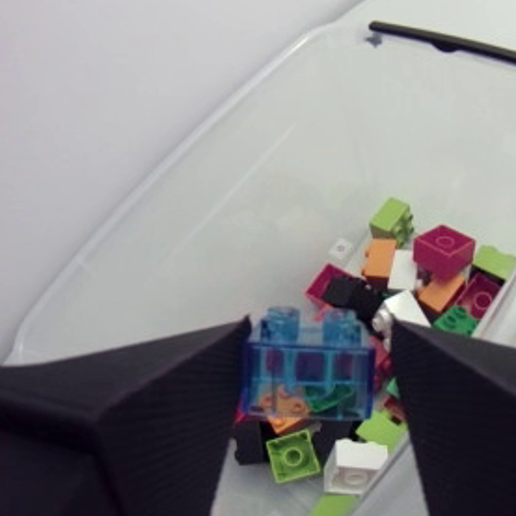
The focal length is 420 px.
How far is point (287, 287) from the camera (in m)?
0.313
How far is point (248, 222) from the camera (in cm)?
26.4
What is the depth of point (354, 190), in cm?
32.9
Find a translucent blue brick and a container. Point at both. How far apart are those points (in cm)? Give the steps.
Translucent blue brick: pixel (304, 362), depth: about 9.4 cm
Container: pixel (209, 194), depth: about 23.7 cm
Difference in the image plane: about 7.6 cm
Depth difference = 23.7 - 9.4 = 14.3 cm
Straight-line distance = sqrt(difference in the image plane^2 + depth difference^2) = sqrt(7.6^2 + 14.3^2) = 16.2 cm
